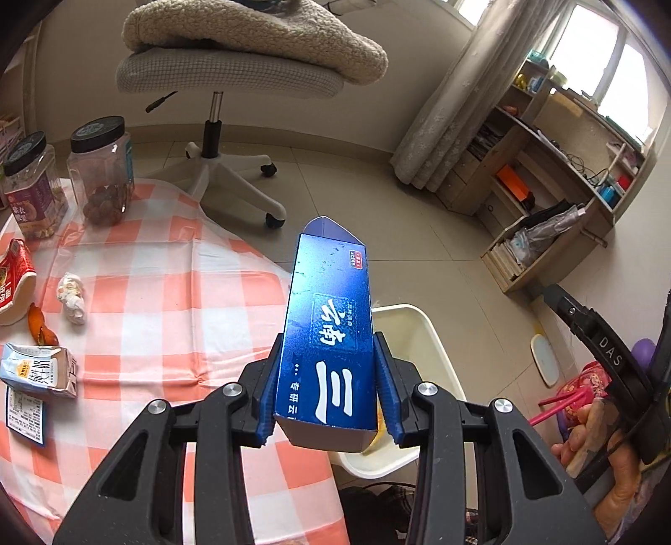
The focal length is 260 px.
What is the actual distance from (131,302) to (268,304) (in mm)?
187

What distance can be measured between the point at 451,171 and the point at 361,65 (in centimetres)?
113.7

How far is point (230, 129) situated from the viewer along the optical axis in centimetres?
101.9

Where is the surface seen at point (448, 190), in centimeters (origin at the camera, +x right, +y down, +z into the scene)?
(70.8, -52.5, 137.6)

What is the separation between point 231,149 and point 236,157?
351 mm

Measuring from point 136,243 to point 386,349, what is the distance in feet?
1.242

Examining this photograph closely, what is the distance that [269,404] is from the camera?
0.078 m

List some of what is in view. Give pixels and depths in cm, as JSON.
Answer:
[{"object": "blue carton", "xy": [329, 336], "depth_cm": 10.7}]

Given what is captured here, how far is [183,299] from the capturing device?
0.287 metres

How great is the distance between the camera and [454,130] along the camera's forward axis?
40.37 inches

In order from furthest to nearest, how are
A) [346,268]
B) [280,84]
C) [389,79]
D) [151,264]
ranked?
[389,79], [280,84], [151,264], [346,268]

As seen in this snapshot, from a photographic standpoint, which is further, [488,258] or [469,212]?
[469,212]

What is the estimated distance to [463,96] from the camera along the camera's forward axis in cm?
86.0

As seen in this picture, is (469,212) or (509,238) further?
(469,212)

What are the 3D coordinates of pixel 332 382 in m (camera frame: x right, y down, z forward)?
(0.001, 0.040, 0.093)

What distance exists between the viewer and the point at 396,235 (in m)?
1.024

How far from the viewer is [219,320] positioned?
0.954ft

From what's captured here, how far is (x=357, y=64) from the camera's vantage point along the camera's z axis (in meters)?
0.398
